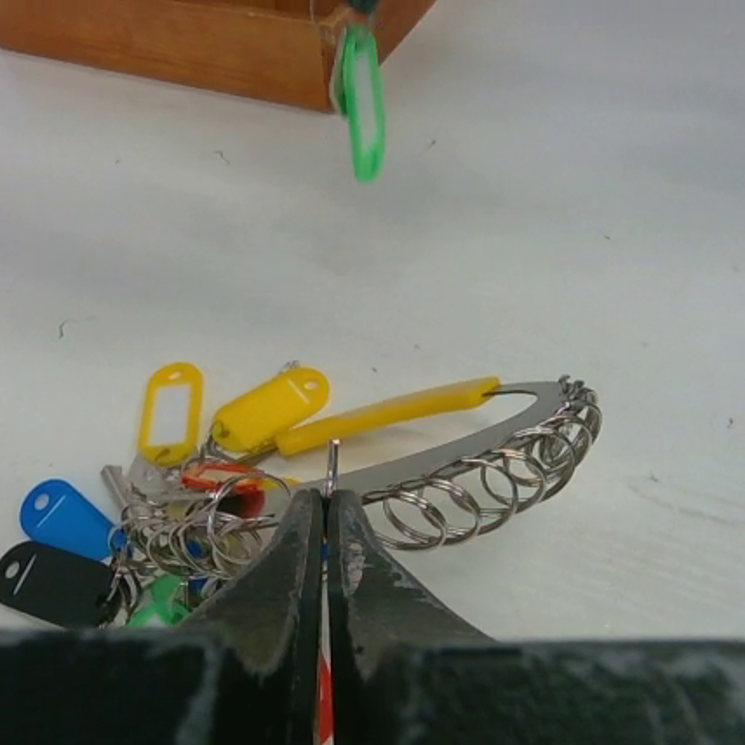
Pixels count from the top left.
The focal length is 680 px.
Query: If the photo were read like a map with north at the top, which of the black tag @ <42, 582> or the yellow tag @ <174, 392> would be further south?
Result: the black tag
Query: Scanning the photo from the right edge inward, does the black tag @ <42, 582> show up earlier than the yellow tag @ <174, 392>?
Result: no
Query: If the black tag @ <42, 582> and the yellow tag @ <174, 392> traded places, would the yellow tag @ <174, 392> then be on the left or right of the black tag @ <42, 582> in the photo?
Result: left
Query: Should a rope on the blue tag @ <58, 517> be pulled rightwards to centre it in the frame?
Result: yes
